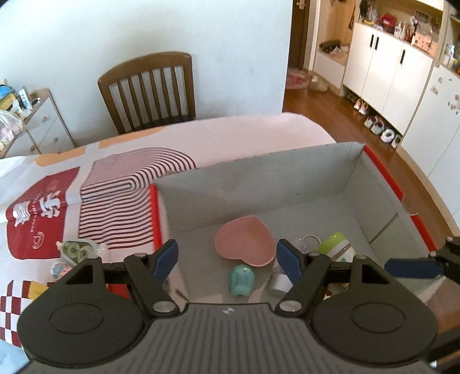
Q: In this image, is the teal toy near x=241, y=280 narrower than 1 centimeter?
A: No
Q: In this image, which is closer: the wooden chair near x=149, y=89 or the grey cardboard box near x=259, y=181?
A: Looks like the grey cardboard box.
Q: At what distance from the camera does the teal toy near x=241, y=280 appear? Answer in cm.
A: Estimated at 22.8 centimeters.
